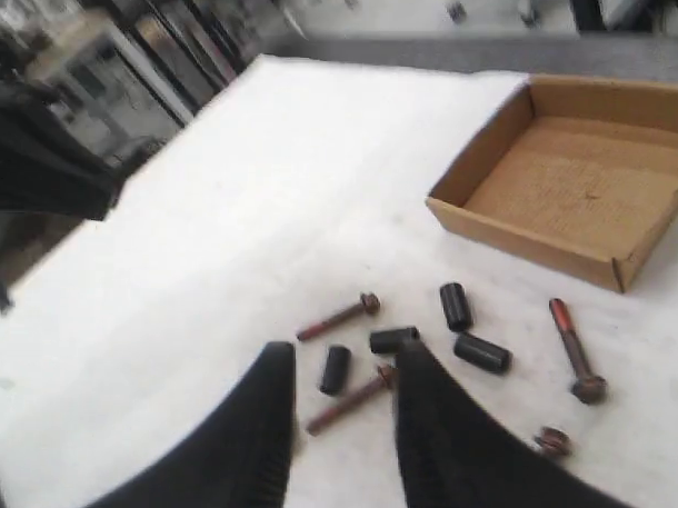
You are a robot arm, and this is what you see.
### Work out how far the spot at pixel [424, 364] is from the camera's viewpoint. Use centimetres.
10.3 cm

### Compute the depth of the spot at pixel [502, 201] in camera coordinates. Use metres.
0.443 m

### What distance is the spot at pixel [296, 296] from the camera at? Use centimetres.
48.7 cm

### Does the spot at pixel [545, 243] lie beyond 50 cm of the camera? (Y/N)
N

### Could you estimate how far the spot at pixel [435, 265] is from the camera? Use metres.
0.437 m

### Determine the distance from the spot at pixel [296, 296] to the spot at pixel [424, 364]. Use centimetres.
38.9 cm

